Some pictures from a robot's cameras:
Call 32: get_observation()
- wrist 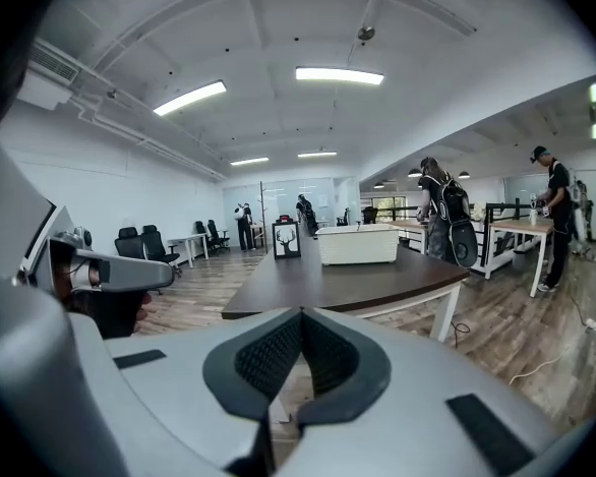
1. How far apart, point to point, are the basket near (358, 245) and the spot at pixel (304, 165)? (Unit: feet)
Approximately 17.6 feet.
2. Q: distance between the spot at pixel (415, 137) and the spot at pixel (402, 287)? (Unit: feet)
Approximately 11.6 feet.
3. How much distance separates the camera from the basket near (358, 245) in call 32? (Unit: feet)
Approximately 2.0 feet.
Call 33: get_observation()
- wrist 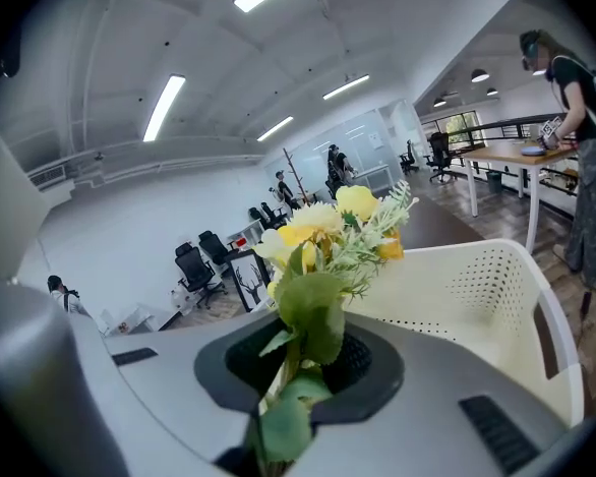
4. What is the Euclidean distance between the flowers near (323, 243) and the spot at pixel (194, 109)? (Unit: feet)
Approximately 14.4 feet.
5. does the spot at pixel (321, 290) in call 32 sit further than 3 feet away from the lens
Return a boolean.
False
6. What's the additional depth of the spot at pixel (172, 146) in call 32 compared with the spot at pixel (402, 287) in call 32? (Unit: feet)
Approximately 8.3 feet.
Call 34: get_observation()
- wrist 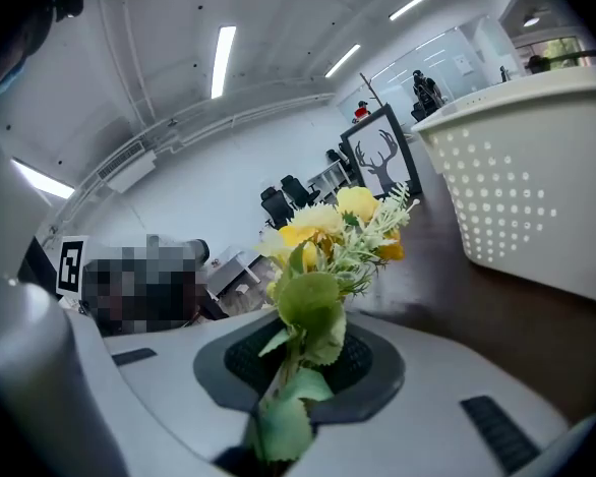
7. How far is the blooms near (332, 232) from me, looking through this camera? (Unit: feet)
Approximately 0.4 feet.
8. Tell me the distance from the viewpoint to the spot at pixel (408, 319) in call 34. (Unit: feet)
Approximately 0.4 feet.
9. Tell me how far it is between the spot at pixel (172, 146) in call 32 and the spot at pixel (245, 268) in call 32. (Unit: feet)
Approximately 11.9 feet.
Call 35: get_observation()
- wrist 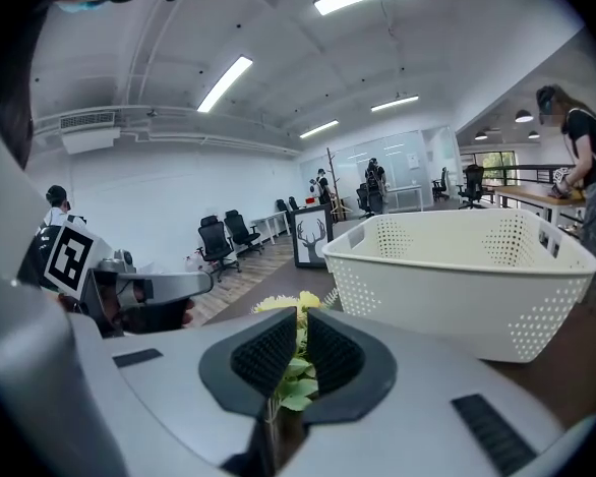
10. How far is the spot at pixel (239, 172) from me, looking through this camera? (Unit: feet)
Approximately 12.9 feet.
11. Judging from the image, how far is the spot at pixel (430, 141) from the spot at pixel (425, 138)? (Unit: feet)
Approximately 0.5 feet.
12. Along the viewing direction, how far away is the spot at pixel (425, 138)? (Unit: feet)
Approximately 9.9 feet.
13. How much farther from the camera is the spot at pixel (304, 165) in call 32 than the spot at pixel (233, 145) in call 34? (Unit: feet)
6.7 feet.
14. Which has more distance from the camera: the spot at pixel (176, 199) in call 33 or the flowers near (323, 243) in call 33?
The spot at pixel (176, 199) in call 33.
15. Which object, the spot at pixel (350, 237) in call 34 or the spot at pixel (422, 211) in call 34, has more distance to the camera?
The spot at pixel (422, 211) in call 34.
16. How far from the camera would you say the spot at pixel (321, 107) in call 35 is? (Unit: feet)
Approximately 11.9 feet.
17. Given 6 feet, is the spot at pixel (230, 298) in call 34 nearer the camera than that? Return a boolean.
False
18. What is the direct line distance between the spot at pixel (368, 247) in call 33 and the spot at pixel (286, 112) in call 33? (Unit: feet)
Approximately 18.6 feet.
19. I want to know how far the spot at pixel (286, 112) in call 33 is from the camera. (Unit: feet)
Approximately 13.4 feet.
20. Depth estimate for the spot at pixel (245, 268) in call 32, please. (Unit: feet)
Approximately 10.3 feet.
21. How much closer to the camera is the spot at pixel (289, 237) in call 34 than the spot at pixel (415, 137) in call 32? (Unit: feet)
7.1 feet.
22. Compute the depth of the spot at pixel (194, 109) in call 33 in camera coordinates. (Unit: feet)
Approximately 8.0 feet.
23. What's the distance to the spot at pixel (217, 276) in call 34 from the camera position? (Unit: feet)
Approximately 9.7 feet.
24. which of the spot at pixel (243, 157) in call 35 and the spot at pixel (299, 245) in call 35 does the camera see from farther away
The spot at pixel (243, 157) in call 35.
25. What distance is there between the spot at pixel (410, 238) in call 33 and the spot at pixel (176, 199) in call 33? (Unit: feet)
Approximately 14.0 feet.
